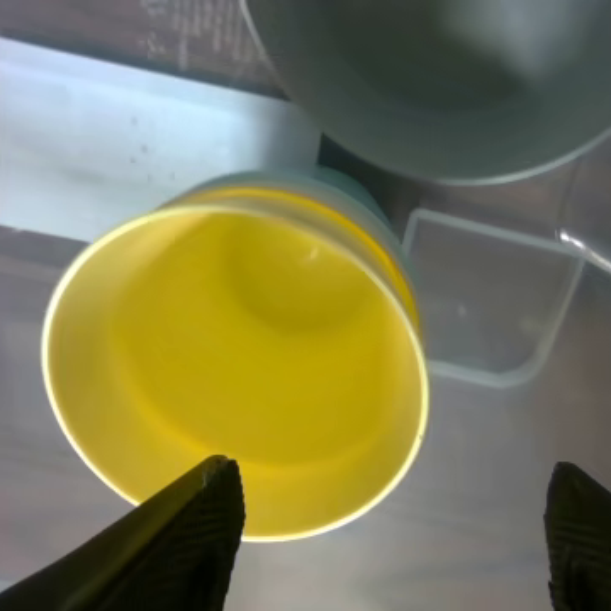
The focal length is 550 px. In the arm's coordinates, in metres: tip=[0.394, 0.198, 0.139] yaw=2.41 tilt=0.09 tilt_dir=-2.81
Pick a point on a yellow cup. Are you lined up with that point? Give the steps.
Yellow cup: at (231, 347)
Spot straight below the gripper: (374, 264)
Gap right in the picture ≈ -0.047 m
Gap up in the picture ≈ -0.009 m
Picture right, in the arm's axes = (cos(yaw), sin(yaw)) = (cos(2.41), sin(2.41)) = (-0.744, 0.668)
Picture up, in the arm's axes = (-sin(yaw), cos(yaw)) = (-0.668, -0.744)
Move = gap right · picture right + gap up · picture up = -0.047 · (-0.744, 0.668) + (-0.009) · (-0.668, -0.744) = (0.041, -0.025) m
Target = tip + move = (0.394, 0.198) + (0.041, -0.025) = (0.435, 0.173) m
Distance to move = √(0.041² + (-0.025)²) = 0.048 m
Lined up (within 0.02 m)? 0.048 ≥ 0.02, so no
